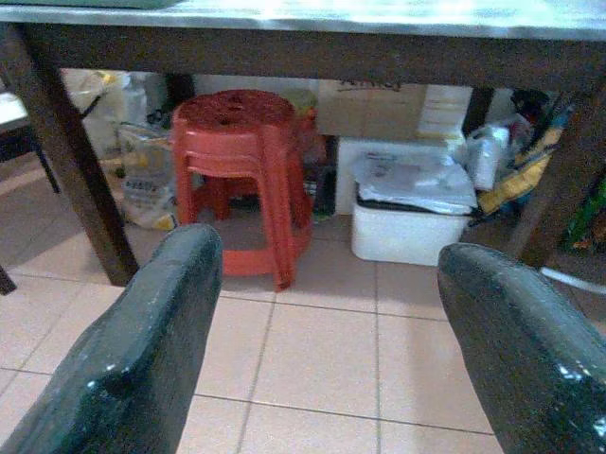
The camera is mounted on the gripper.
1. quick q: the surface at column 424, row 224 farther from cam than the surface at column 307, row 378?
yes
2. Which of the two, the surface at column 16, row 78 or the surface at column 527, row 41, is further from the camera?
The more distant is the surface at column 16, row 78.
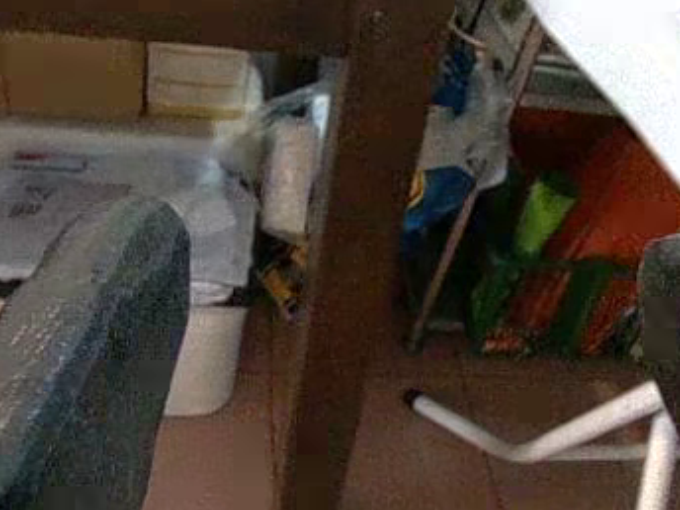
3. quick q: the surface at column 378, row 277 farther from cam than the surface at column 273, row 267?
no
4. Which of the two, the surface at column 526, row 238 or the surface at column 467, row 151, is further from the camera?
The more distant is the surface at column 526, row 238.
